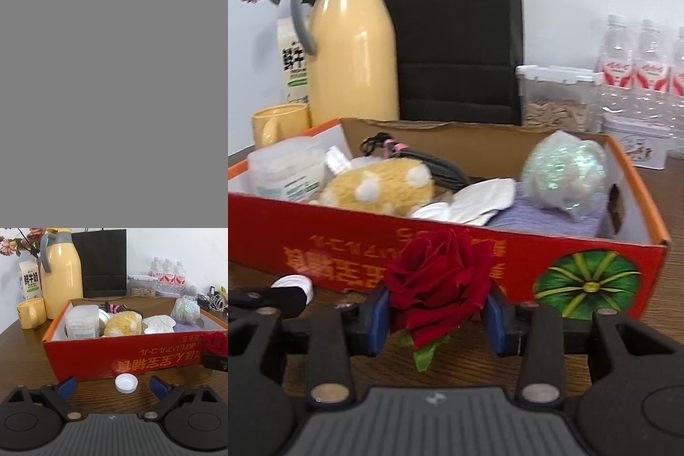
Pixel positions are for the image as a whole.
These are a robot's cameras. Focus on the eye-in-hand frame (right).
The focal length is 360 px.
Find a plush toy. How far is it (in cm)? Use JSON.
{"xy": [379, 188], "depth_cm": 27.3}
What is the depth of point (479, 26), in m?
0.496
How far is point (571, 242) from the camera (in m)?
0.167
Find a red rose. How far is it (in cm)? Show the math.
Position in the image: (438, 280)
Endpoints: (399, 252), (468, 318)
Span in the image = √((468 − 399)² + (318 − 252)²) = 95 px
Real span ≈ 3.5 cm
Depth = focal length × real span ÷ span in the image = 360 × 3.5 ÷ 95 = 13.3 cm
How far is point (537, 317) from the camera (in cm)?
8.9
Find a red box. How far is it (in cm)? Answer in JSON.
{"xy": [359, 235], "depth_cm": 20.6}
